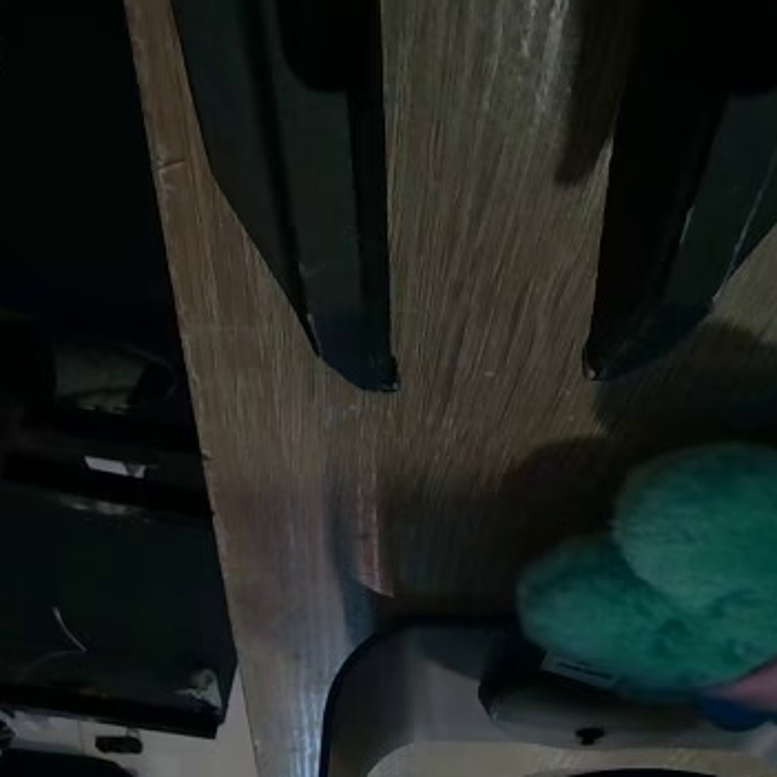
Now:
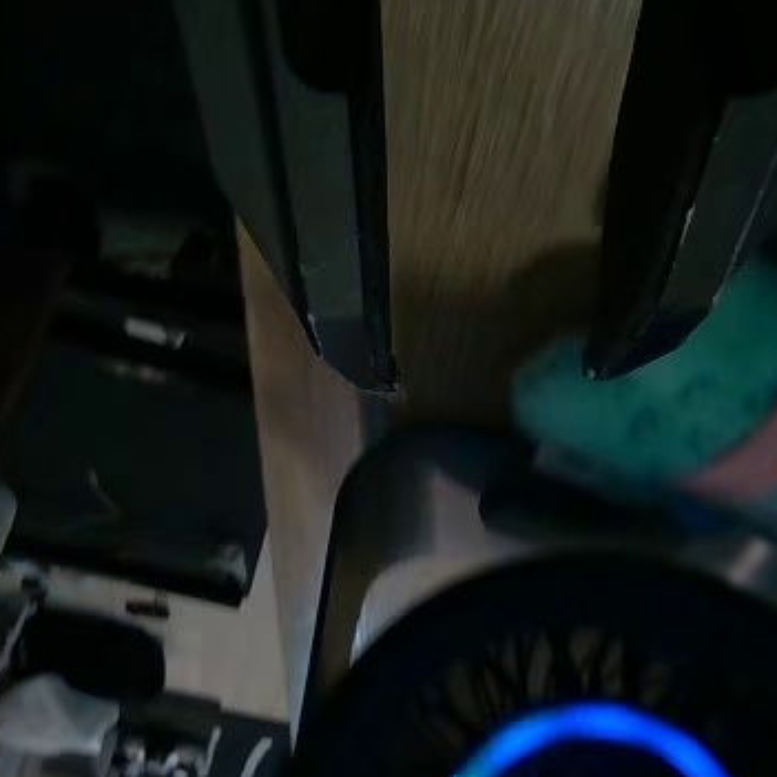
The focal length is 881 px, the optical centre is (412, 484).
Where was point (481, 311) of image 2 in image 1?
[474, 508]
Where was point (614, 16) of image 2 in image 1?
hidden
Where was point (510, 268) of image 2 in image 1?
[505, 467]
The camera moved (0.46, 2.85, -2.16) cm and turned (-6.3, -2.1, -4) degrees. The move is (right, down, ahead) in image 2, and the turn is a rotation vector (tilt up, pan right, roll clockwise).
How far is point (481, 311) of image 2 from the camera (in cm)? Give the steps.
Same point in image 1: (474, 508)
Lens distortion: small
Corrected for the turn = (474, 508) rotated by (6.3, 2.1, 4) degrees = (508, 416)
Parallax in y = 416 − 311 = 105 px
Pixels from centre = 416 − 484 = -68 px
Depth = (focal length × move down − pixels from centre × move ahead) ÷ parallax = (881 × 2.85 − (-68) × (-2.16)) ÷ 105 = (2510.85 − 146.88) ÷ 105 = 2363.97 ÷ 105 = 22.5 cm
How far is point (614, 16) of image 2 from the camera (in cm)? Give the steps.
Same point in image 1: hidden, so can't triangulate
Depth ≈ 15.5 cm
